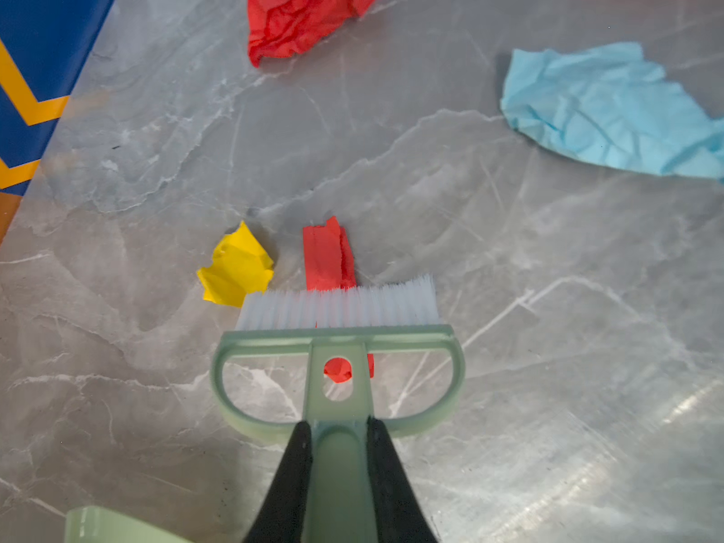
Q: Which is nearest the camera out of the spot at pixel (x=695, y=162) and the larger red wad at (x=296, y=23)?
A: the spot at pixel (x=695, y=162)
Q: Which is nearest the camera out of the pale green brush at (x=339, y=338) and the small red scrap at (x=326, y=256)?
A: the pale green brush
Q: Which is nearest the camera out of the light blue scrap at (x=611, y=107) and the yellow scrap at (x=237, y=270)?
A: the light blue scrap
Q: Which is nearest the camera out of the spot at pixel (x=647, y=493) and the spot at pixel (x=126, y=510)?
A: the spot at pixel (x=647, y=493)
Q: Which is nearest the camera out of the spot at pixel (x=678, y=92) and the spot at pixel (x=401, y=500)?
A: the spot at pixel (x=401, y=500)
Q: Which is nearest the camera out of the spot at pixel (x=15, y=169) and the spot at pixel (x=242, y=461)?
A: the spot at pixel (x=242, y=461)
